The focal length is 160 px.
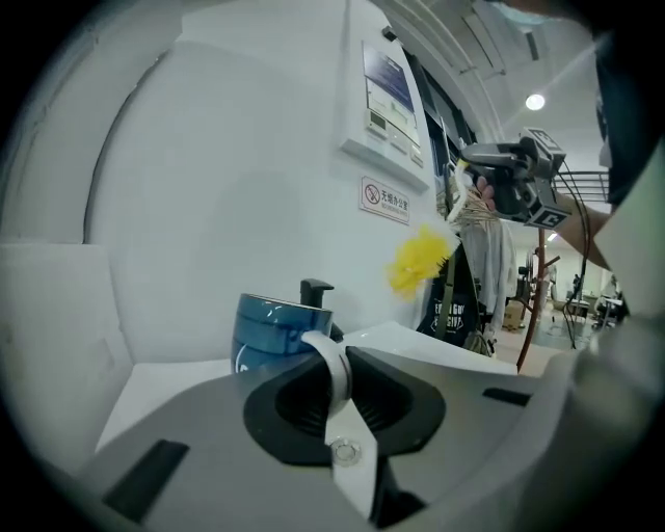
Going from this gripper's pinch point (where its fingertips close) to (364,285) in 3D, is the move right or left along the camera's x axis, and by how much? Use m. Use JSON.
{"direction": "right", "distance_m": 0.079}

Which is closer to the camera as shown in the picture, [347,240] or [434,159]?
[347,240]

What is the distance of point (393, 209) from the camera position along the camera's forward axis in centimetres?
51.7

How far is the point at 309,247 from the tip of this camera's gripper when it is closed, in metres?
0.29

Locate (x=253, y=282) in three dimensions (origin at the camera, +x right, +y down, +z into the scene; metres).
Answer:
(-0.172, 0.032, 0.307)

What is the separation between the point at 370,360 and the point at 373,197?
19.09 inches

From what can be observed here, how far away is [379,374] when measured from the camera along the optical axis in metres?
0.07

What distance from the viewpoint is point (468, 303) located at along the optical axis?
476 millimetres

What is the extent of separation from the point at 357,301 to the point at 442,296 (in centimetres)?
35.4

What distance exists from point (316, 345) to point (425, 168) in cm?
76.3

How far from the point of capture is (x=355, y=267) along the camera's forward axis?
444mm

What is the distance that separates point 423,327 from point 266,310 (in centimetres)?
68.3

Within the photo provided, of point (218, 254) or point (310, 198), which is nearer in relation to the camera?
point (218, 254)

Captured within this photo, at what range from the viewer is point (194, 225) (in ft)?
0.78

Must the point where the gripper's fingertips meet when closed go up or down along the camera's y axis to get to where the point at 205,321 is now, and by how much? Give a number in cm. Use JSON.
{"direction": "down", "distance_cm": 5.8}

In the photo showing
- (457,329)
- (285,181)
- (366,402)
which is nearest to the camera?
(366,402)

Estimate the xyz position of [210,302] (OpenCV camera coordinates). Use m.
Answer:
(-0.249, 0.072, 0.262)

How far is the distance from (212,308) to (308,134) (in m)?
0.48

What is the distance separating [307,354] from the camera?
0.09 metres

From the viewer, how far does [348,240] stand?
42.7 centimetres

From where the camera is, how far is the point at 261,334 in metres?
0.08

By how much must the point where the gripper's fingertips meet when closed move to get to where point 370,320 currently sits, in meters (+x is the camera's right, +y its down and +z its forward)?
(0.106, 0.120, 0.374)

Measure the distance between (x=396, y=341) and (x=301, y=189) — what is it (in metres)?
0.47

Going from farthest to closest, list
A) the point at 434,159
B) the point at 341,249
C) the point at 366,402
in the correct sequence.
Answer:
1. the point at 434,159
2. the point at 341,249
3. the point at 366,402

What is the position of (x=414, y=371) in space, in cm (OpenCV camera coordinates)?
(3.9, 5.2, 6.5)

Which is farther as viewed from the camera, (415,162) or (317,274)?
(415,162)

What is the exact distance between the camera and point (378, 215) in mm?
482
